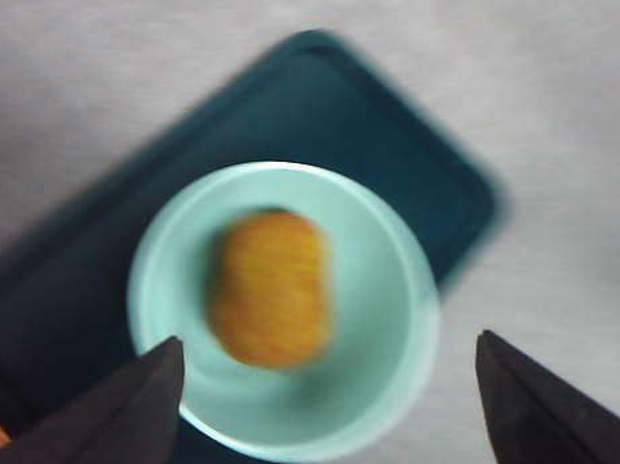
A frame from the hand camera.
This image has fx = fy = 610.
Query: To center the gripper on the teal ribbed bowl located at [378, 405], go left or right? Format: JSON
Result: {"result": "right"}
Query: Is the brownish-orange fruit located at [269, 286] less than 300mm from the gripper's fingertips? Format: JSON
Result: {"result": true}
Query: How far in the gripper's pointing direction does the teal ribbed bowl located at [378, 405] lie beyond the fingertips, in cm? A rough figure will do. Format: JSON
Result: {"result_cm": 11}
